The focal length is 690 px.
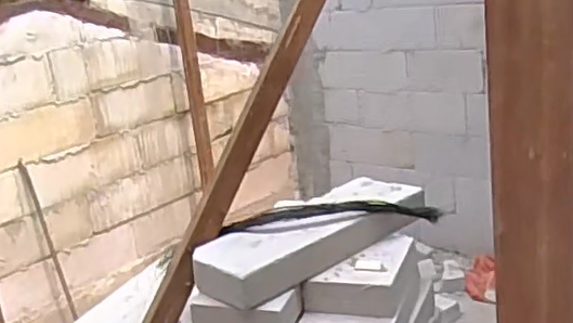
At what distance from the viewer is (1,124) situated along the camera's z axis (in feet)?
8.29

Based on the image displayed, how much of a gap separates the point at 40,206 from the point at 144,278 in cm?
115.7

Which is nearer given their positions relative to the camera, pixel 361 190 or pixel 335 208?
pixel 335 208

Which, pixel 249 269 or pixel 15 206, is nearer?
pixel 249 269

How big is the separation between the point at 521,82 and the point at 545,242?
183 mm

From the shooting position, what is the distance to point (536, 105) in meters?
0.75

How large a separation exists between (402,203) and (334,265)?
0.912 ft

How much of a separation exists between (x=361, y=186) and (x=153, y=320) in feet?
2.03

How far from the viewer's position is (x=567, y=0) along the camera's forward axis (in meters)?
0.70

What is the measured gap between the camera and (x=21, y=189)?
2649 mm

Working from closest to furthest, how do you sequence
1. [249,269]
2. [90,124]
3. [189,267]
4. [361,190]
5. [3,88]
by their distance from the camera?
[249,269] → [189,267] → [361,190] → [3,88] → [90,124]

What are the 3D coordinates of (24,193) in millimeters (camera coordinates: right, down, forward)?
(-1021, 125, 2663)

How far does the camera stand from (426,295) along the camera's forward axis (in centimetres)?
168.5

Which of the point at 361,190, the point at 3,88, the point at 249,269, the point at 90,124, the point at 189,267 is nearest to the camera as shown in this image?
the point at 249,269

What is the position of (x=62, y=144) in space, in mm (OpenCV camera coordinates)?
(-908, -68, 2771)

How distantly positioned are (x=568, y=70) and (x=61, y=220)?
2.44 metres

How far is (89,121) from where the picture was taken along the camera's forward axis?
2845 mm

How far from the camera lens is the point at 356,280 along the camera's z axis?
1.45 metres

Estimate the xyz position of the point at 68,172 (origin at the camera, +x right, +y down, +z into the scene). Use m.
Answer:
(-0.892, 0.047, 2.805)

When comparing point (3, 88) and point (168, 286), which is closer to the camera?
point (168, 286)

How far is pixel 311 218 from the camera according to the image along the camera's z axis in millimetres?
1550

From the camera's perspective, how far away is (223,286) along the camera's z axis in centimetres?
137.3

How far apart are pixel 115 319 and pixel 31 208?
1.19 meters
